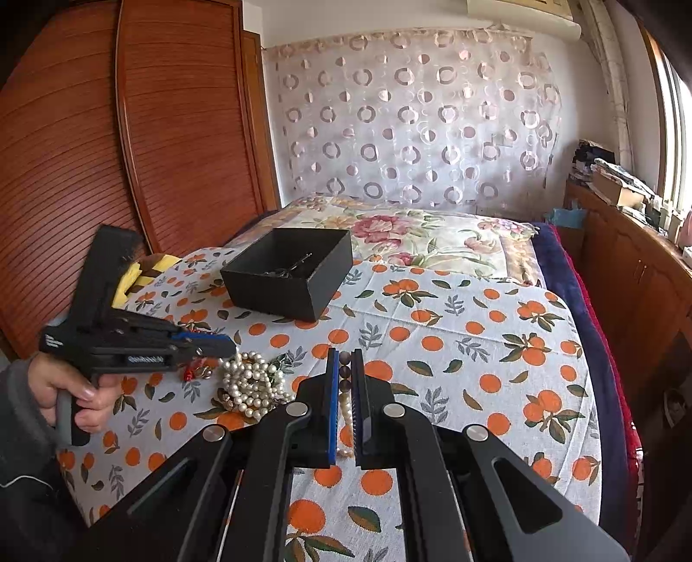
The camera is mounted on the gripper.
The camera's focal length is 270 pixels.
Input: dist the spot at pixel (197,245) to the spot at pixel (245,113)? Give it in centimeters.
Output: Around 74 cm.
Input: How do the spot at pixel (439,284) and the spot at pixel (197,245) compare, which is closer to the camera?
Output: Looks like the spot at pixel (439,284).
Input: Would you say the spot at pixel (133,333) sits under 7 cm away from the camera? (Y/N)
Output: N.
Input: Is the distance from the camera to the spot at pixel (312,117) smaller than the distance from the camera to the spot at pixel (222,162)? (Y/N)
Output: N.
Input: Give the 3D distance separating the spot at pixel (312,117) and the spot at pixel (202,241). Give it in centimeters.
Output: approx 151 cm
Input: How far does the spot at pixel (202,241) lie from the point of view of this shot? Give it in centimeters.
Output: About 107 cm.
